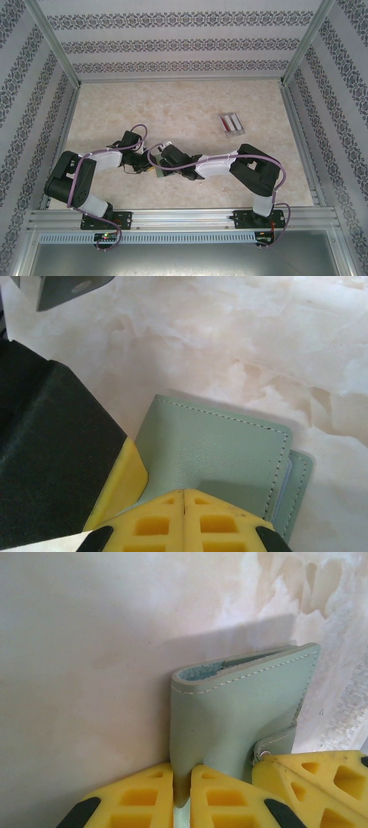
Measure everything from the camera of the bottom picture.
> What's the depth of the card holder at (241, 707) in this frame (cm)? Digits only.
8.0
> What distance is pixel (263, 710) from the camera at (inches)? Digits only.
3.5
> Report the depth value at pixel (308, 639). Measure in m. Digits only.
0.122
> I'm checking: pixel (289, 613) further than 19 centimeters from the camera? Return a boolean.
false
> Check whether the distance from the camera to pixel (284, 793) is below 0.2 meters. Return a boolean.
true
